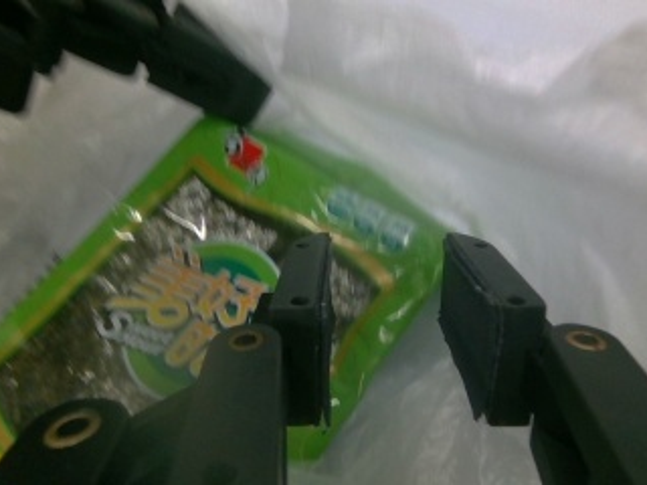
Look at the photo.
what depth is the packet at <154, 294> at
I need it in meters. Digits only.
0.14
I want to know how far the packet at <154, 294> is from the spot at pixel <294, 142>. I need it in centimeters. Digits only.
7
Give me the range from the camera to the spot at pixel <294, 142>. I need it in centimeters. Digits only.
16
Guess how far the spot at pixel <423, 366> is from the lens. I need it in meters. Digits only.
0.13
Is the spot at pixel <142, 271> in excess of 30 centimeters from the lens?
no
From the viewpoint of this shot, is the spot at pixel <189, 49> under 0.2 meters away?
yes
